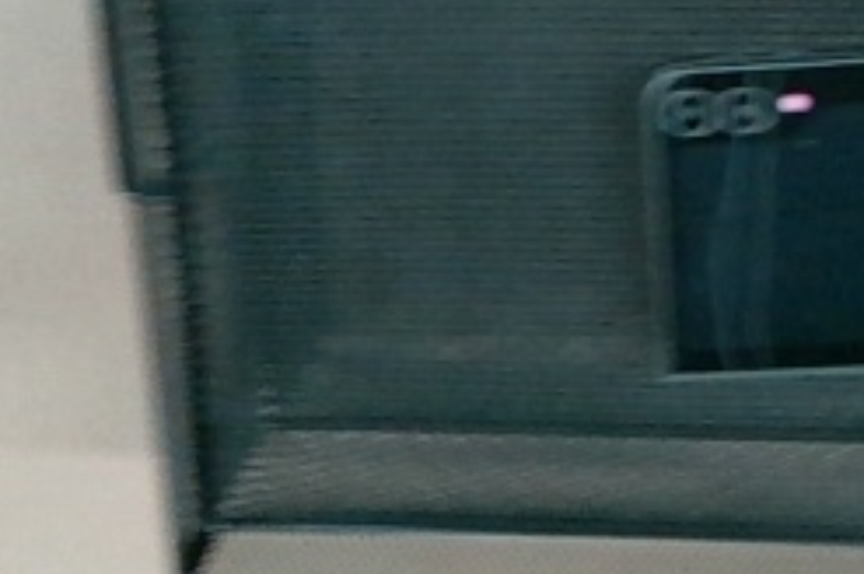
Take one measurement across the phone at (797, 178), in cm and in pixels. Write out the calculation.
True size ≈ 7.8 cm
Opposite edges: (792, 61), (806, 365)
Size in pixels = √((806 − 792)² + (365 − 61)²) = 304 px
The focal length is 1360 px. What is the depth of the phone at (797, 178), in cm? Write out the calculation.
Depth = focal length × true size / size in pixels = 1360 × 7.8 / 304 = 34.9 cm
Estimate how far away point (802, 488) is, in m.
0.41
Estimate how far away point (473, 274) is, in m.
0.49
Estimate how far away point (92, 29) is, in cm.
48.3
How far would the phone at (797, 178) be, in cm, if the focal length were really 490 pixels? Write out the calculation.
Depth = focal length × true size / size in pixels = 490 × 7.8 / 304 = 12.6 cm
